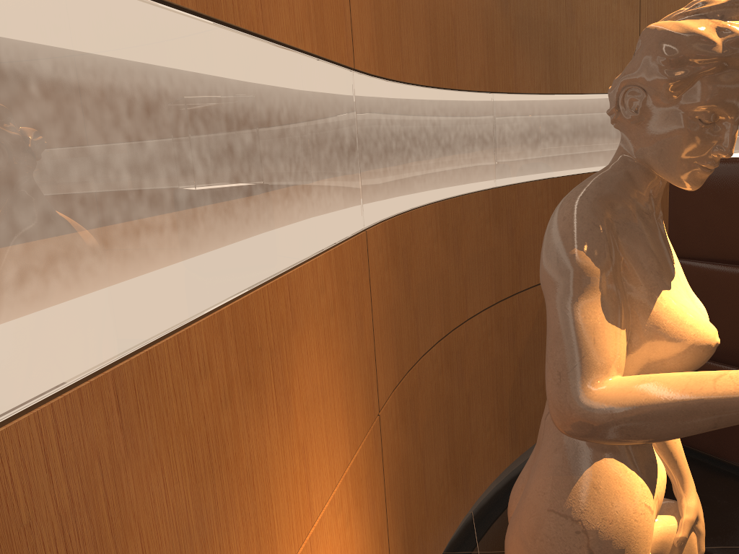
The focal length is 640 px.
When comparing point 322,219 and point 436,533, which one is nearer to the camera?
point 322,219

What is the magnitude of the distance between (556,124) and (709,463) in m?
1.85

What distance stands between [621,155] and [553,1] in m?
2.37

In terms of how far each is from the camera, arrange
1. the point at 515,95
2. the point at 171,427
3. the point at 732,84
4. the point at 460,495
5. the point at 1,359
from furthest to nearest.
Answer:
the point at 515,95, the point at 460,495, the point at 732,84, the point at 171,427, the point at 1,359

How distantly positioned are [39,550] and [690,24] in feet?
3.23

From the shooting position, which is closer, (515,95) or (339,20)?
(339,20)

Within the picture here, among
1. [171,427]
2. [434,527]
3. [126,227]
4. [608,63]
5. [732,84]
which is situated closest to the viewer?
[126,227]

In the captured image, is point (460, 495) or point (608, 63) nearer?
point (460, 495)

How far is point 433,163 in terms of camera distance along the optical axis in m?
2.30

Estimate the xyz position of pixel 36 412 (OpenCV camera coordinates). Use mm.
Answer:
(-302, 123, 581)

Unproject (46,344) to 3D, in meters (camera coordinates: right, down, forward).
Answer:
(-0.30, 0.06, 0.60)

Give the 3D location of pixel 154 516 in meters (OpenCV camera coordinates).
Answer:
(-0.25, 0.28, 0.75)

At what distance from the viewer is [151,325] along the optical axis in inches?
30.0

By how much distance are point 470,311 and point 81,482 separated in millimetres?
2151

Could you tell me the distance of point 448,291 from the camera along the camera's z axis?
2.46m

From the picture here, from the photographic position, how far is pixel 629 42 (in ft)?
11.3

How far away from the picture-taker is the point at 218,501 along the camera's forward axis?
0.90 metres

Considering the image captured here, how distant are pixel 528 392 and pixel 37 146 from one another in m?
2.92

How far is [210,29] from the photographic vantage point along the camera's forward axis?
0.91 meters

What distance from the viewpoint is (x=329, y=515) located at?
53.4 inches

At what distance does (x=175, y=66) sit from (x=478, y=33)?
2.02 meters

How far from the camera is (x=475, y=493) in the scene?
2.80 metres

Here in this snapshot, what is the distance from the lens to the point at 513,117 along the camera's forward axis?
2.89 m
